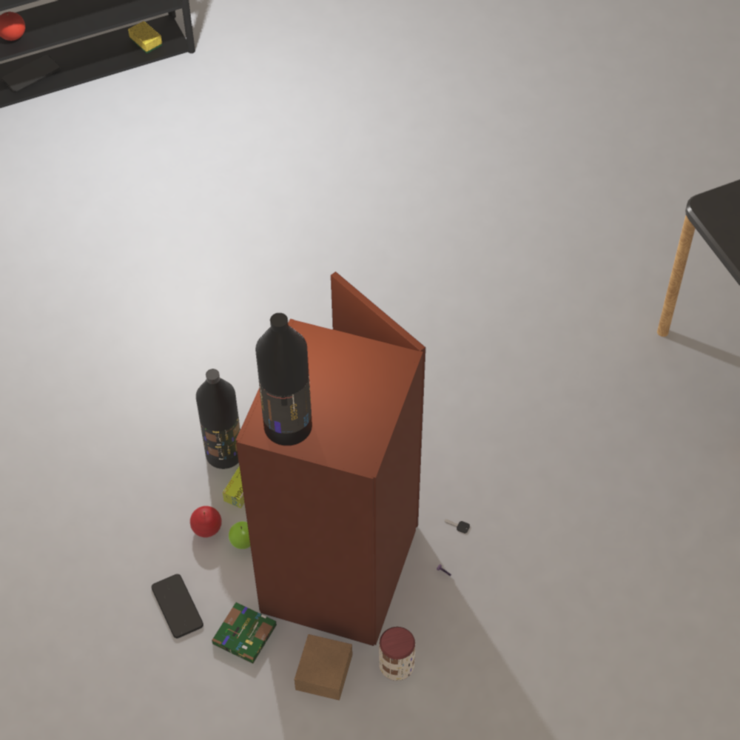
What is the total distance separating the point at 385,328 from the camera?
2.87m

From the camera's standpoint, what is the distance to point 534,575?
3287 mm

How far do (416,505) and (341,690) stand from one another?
43.5 cm

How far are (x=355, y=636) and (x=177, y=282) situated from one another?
1.09 metres

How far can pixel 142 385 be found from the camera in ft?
11.79

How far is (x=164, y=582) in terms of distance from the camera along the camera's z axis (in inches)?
128.80

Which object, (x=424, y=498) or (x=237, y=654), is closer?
(x=237, y=654)

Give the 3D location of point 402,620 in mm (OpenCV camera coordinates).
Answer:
(69, 539, 3223)

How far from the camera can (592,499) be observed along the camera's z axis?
340.0cm

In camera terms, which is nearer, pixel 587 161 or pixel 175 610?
pixel 175 610

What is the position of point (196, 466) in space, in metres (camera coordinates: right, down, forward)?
(-0.400, 0.223, 3.457)

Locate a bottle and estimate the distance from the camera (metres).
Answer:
(218, 420), 3.294 metres

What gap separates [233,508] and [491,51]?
1650 mm

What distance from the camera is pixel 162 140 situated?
407.9 centimetres

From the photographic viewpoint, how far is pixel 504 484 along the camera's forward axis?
3.42m

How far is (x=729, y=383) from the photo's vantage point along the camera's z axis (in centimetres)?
359.0

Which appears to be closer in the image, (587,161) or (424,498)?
(424,498)

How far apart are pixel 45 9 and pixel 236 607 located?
1870mm
